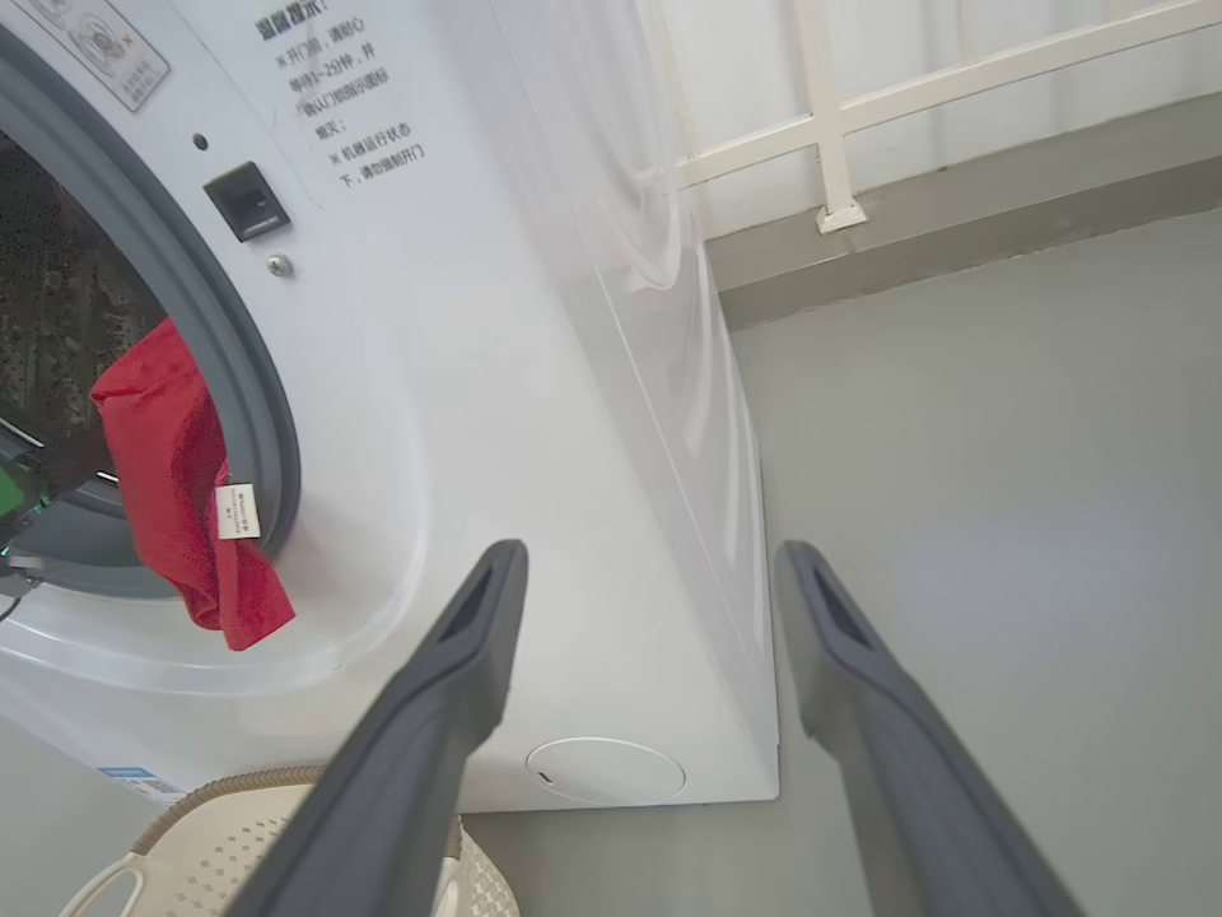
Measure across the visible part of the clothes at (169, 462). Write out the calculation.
Physical span ~ 14.8 cm
Endpoints: (127, 352), (242, 650)
Apparent span = sqrt((242 - 127)**2 + (650 - 352)**2) = 319 px
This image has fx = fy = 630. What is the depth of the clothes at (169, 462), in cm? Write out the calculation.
Depth = focal length * physical span / apparent span = 630 * 14.8 / 319 = 29.2 cm
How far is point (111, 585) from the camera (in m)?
0.332
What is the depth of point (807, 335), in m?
0.787
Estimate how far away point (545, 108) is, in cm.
19.4
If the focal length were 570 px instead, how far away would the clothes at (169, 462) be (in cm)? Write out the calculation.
Depth = focal length * physical span / apparent span = 570 * 14.8 / 319 = 26.4 cm
